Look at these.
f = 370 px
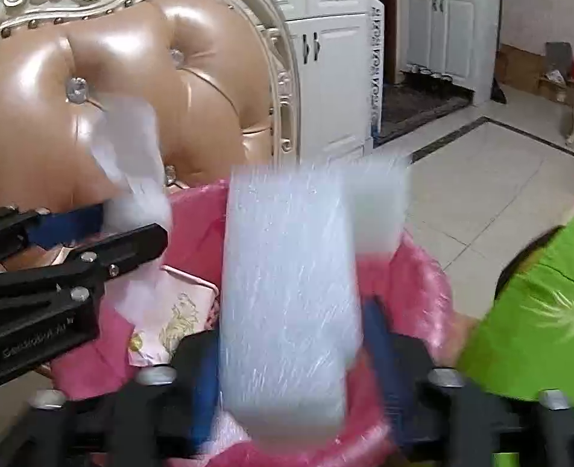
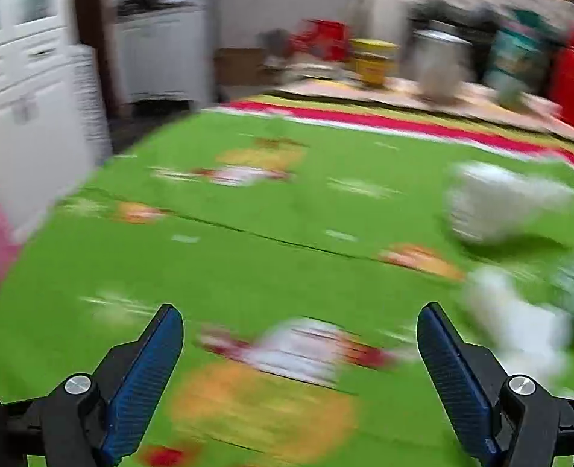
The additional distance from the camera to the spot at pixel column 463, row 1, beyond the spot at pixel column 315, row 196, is 144 cm.
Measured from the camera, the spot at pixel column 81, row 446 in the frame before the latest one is 6 cm away.
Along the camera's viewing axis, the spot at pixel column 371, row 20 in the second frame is 236 cm out.
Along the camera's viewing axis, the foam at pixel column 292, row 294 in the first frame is 10 cm out.
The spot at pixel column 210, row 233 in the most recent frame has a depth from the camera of 35 cm.
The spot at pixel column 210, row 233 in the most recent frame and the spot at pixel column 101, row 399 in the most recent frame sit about 28 cm from each other.
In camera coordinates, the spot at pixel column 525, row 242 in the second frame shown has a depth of 32 cm.
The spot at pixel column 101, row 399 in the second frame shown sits 7 cm from the camera.
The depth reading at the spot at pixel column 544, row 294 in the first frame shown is 22 cm.
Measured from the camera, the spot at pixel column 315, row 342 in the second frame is 24 cm away.
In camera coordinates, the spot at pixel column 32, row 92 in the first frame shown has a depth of 24 cm.
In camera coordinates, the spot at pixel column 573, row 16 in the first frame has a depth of 232 cm.
